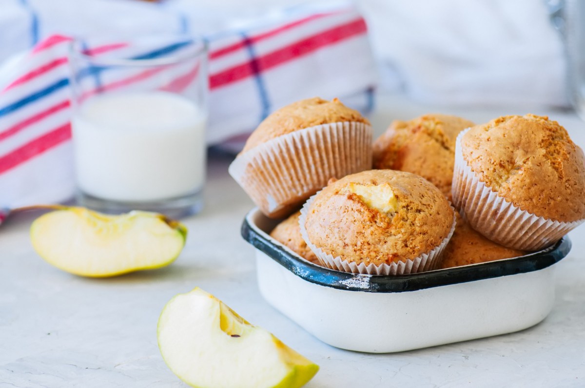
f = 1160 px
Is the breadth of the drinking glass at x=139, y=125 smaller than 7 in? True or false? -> true
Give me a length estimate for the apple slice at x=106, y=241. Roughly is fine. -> 3 in
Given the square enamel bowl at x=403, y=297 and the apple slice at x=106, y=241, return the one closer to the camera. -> the square enamel bowl
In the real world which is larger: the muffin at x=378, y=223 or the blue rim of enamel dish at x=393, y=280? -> the blue rim of enamel dish
